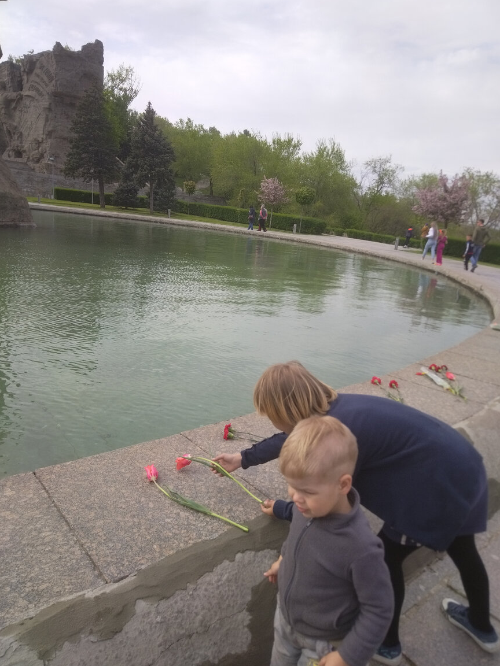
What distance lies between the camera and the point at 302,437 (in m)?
1.28

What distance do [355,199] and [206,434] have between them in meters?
49.5

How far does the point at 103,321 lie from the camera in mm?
5750

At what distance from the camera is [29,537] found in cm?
157

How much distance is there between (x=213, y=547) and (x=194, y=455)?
0.69 m

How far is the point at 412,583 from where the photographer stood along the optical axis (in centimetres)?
212

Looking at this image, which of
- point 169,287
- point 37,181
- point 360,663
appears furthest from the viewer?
point 37,181

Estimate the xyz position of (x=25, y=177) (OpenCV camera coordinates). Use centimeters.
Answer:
(-1948, -1350, 4022)

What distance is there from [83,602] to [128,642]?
17 cm

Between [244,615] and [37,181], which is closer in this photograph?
[244,615]

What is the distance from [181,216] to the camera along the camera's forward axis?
3854cm

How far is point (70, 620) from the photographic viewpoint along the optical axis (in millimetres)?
1254

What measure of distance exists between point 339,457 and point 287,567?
0.42 metres

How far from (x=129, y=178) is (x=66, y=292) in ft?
109

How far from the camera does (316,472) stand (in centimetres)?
125

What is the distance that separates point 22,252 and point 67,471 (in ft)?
30.9

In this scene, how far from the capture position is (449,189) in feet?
84.3

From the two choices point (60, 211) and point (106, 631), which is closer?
point (106, 631)

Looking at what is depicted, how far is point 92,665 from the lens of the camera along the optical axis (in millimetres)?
1242

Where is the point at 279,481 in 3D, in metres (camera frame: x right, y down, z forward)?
(0.13, 0.68, 2.13)

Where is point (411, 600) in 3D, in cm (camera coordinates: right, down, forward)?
(70, 116, 203)

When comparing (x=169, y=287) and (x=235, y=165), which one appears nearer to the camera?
(x=169, y=287)

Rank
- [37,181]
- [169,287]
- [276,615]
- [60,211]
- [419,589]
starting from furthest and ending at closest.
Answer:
[37,181] → [60,211] → [169,287] → [419,589] → [276,615]
